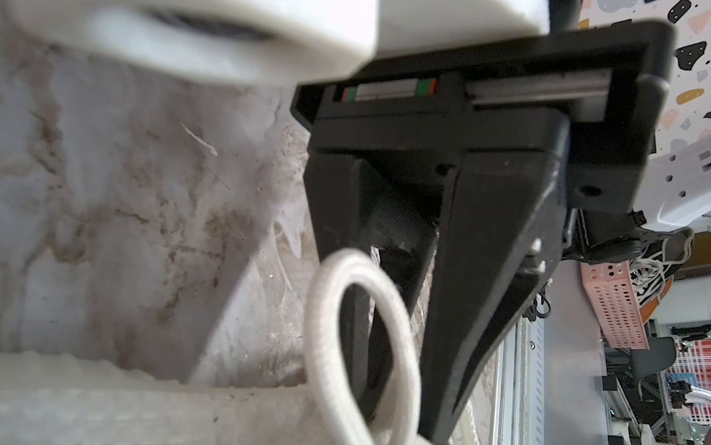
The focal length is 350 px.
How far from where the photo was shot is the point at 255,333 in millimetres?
153

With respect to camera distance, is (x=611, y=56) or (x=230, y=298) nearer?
(x=611, y=56)

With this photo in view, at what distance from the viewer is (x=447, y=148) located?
0.088 m

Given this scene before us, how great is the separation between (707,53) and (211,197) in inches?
29.31

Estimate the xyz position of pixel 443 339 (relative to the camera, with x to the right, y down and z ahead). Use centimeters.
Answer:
(2.2, 2.7, 8.3)

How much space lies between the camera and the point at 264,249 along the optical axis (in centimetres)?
16.8

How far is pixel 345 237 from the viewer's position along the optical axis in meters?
0.099

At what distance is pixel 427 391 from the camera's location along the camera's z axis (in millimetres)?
84

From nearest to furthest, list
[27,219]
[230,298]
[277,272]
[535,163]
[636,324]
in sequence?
[535,163]
[27,219]
[230,298]
[277,272]
[636,324]

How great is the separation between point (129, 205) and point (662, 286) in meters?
0.958

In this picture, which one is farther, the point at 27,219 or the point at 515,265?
the point at 27,219

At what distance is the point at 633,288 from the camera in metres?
0.675

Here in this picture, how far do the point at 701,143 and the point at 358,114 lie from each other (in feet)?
1.243

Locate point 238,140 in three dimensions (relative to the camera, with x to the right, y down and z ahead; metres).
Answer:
(-0.055, -0.035, 0.174)

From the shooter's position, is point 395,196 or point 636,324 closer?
point 395,196

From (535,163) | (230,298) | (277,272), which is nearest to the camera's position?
(535,163)

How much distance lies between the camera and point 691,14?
1.685 ft

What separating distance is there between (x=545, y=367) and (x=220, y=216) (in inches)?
17.84

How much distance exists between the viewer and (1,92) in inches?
4.58

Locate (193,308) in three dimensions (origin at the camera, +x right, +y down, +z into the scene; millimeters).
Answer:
(-62, 32, 137)

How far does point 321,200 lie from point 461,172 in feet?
0.137

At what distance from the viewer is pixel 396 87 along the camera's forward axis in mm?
105
